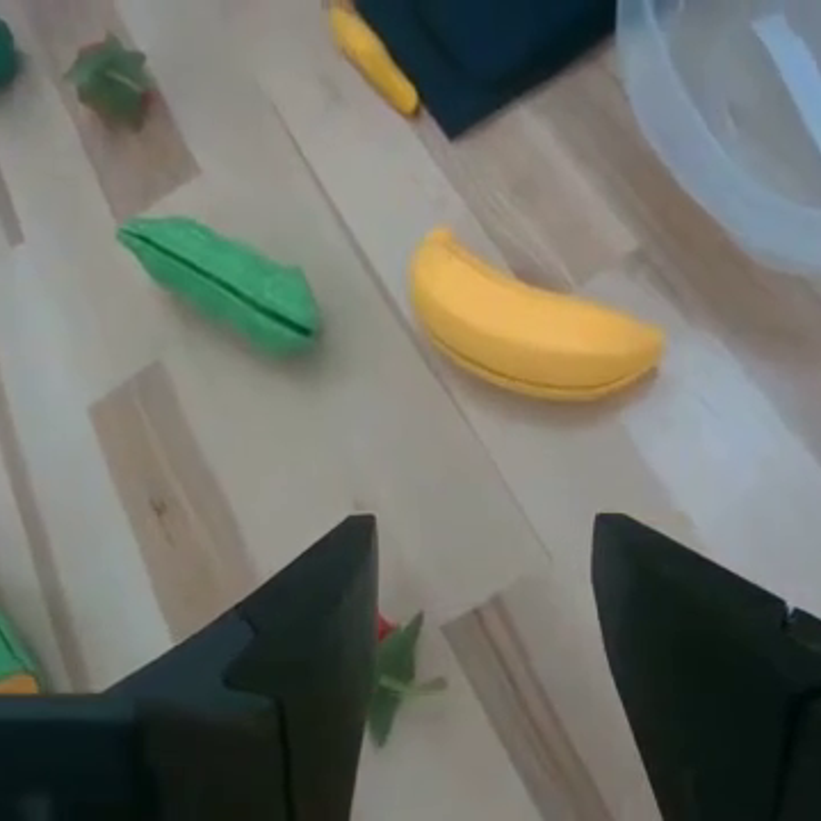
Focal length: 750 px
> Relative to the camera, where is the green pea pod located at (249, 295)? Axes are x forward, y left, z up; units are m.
[0.277, 0.063, 0.045]
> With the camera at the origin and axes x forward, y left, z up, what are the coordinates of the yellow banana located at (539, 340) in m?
[0.240, -0.039, 0.024]
